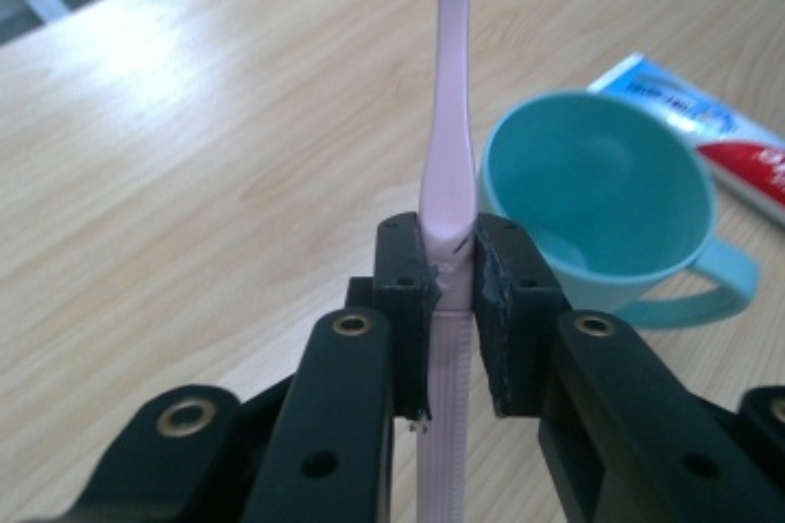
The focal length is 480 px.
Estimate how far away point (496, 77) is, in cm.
33.0
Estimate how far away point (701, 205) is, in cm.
18.2
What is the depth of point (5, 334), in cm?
23.5
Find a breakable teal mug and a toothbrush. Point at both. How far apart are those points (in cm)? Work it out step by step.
Breakable teal mug: at (594, 177), depth ≈ 22.8 cm
Toothbrush: at (445, 190), depth ≈ 9.0 cm
Difference across the image ≈ 8.5 cm
Depth difference = 22.8 - 9.0 = 13.8 cm
Total distance = sqrt(difference across the image^2 + depth difference^2) = sqrt(8.5^2 + 13.8^2) = 16.2 cm
